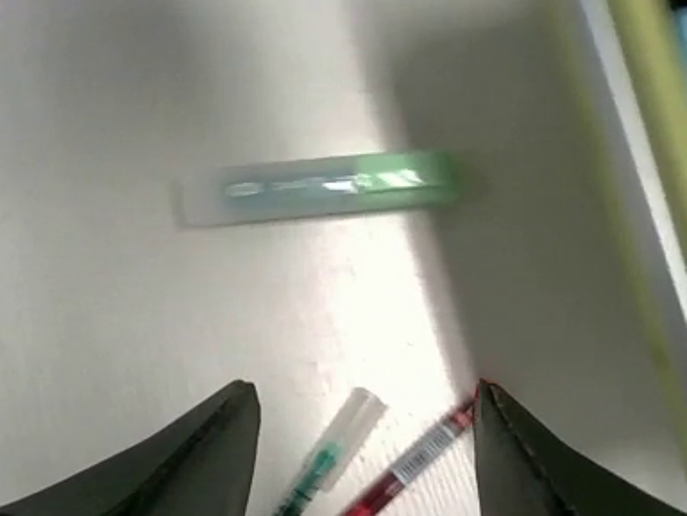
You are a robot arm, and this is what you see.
1. The point at <541, 416> is how far from the point at <47, 203>, in inches? A rough figure will do. Leave out the unit.
9
2. Tell me the distance between the camera and the point at <136, 201>. I need it in inches. A rough figure will do. Leave out the unit.
12
3. distance from camera to the point at <607, 278>, in inches? A rough figure will do. Leave out the unit.
12
4. Estimate how far from the lens the point at <675, 493> is. I need it in inches. A rough figure will do. Leave out the unit.
12
5. depth from camera for the point at <138, 326>
I need it in inches. A rough figure will do. Leave out the unit.
11
